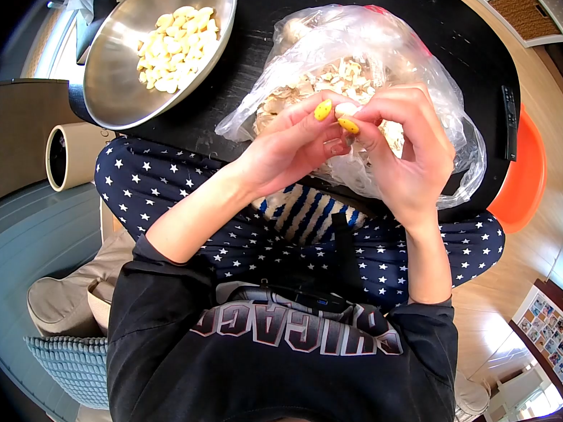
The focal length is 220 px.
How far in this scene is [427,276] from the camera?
0.706 feet

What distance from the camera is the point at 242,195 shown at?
219 millimetres

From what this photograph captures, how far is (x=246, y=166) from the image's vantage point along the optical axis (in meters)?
0.189

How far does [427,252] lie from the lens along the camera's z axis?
0.184 meters

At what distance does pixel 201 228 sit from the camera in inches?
9.55

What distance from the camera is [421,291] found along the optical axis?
0.797ft

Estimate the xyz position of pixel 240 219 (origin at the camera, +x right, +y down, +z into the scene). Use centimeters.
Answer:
(-7.2, 1.5, 38.1)

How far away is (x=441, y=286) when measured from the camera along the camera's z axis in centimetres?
22.0

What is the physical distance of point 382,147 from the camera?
0.136 meters

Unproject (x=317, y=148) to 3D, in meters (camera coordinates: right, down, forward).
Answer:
(0.033, -0.059, 0.201)

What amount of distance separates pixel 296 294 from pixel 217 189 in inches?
6.83

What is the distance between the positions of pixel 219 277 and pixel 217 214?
170 millimetres

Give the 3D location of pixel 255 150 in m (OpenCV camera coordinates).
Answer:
(-0.022, -0.051, 0.181)

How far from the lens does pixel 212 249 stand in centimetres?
35.7

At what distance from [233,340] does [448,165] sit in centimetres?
24.5

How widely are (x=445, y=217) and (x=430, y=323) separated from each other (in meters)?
0.189
